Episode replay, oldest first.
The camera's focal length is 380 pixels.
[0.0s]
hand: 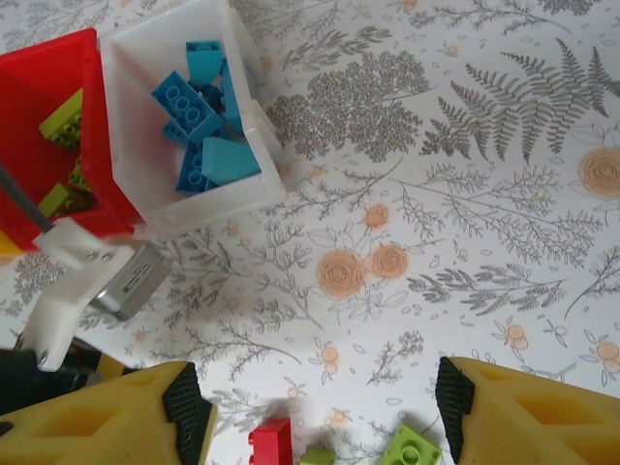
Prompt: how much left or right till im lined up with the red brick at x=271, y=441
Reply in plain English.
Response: About 3.0 cm to the left.

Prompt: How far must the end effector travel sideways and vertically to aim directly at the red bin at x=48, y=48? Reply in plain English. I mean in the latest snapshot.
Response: Slide 23.7 cm to the left and 7.9 cm up.

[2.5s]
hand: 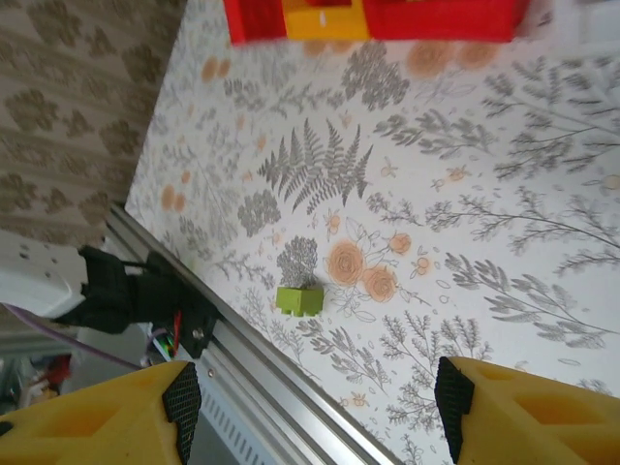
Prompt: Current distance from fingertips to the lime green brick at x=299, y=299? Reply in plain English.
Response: It's 24.5 cm.

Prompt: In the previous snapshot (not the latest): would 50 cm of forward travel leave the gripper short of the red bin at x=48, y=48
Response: no

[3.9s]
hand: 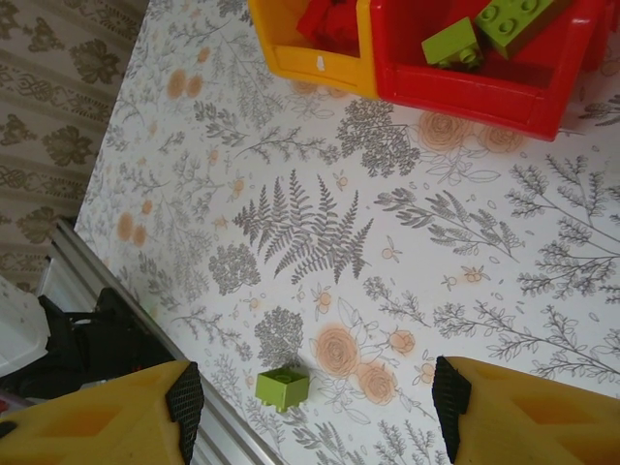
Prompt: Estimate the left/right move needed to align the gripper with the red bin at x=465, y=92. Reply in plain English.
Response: 9.3 cm to the right, more or less.

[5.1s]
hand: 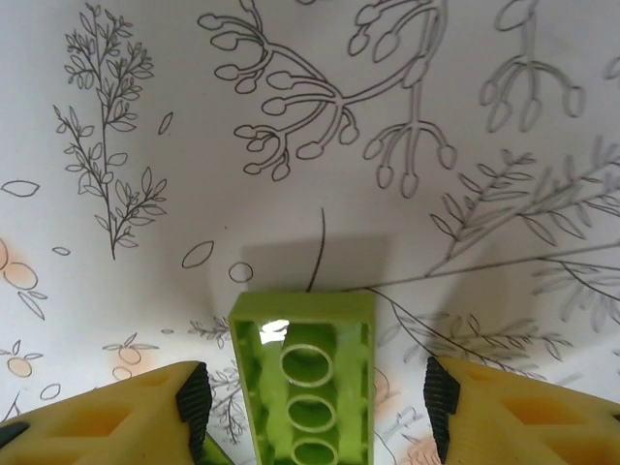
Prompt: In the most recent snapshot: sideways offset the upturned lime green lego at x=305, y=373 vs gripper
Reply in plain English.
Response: 0.3 cm to the left or so.

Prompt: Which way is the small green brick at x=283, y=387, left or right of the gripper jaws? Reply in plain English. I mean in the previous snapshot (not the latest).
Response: The answer is left.

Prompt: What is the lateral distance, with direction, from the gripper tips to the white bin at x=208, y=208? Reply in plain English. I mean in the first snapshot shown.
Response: Maybe 8.5 cm to the left.

